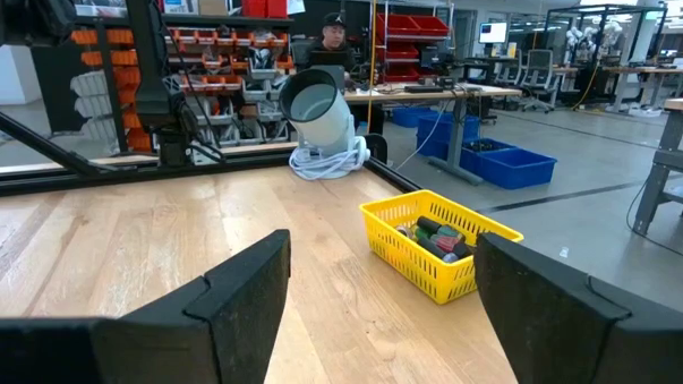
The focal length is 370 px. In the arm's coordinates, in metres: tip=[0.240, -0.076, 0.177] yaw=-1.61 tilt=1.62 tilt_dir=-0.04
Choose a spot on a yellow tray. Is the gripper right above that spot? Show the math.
Yellow tray: at (444, 280)
Where the gripper would land: below the image
Offset right in the image ≈ 0.083 m
Offset up in the image ≈ 0.200 m
Image right, in the arm's axes = (cos(yaw), sin(yaw)) = (cos(-1.61), sin(-1.61)) = (-0.039, -0.999)
Image up, in the arm's axes = (-sin(yaw), cos(yaw)) = (0.999, -0.039)
Move = offset right × image right + offset up × image up = 0.083 × (-0.039, -0.999) + 0.200 × (0.999, -0.039) = (0.197, -0.091) m
Goal = tip + move = (0.240, -0.076) + (0.197, -0.091) = (0.437, -0.167) m
Length of the move = √(0.197² + (-0.091)²) = 0.217 m
Lined up (within 0.02 m)? 0.217 ≥ 0.02, so no
